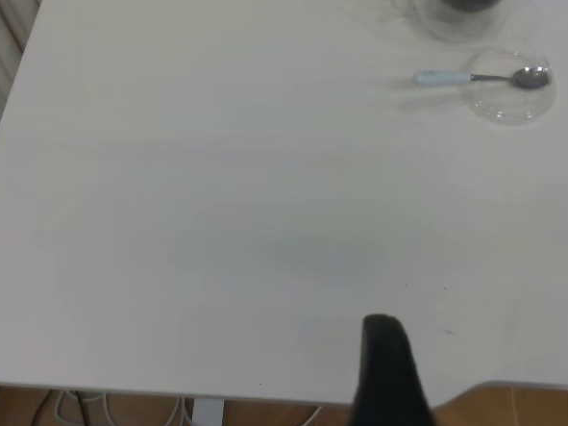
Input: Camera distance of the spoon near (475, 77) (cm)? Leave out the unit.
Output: 57.0
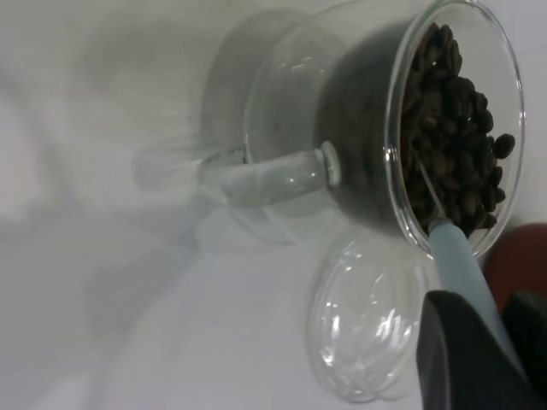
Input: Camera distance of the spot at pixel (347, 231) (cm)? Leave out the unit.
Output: 25.9
